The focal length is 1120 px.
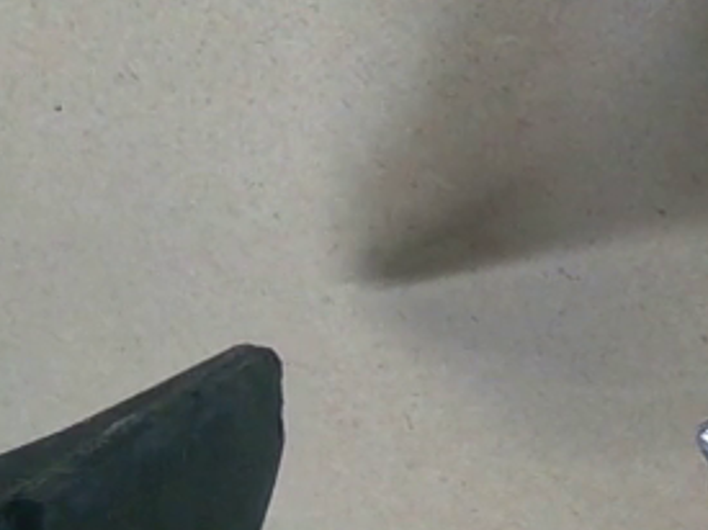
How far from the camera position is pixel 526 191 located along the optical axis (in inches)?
5.73

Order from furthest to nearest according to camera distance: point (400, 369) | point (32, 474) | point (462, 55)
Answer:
point (400, 369), point (462, 55), point (32, 474)

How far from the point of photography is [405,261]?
0.531 ft

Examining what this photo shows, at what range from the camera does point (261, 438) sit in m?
0.150

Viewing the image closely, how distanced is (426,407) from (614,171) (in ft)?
0.186

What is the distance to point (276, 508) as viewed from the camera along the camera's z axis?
210 millimetres

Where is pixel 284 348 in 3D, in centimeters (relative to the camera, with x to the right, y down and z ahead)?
(-1.0, 1.3, 18.4)

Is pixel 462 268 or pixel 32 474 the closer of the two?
pixel 32 474

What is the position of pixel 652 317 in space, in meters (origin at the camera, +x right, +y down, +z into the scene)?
(0.040, 0.007, 0.148)

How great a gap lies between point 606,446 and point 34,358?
4.04 inches

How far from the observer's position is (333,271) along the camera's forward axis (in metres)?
0.169

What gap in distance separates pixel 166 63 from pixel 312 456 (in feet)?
0.237

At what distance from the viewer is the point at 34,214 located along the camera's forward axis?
190 millimetres

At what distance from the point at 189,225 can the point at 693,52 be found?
83mm

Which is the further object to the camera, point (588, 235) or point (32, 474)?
point (588, 235)

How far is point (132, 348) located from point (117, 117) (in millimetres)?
46

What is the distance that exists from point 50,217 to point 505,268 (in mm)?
75

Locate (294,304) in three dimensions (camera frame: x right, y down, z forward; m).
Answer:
(-0.008, 0.006, 0.177)

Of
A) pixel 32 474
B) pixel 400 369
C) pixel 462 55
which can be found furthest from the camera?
pixel 400 369

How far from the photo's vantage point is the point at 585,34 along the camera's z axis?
0.129m

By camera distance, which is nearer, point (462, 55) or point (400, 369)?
point (462, 55)

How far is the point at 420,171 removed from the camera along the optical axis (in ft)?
0.497

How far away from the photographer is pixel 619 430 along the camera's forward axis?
0.536 feet
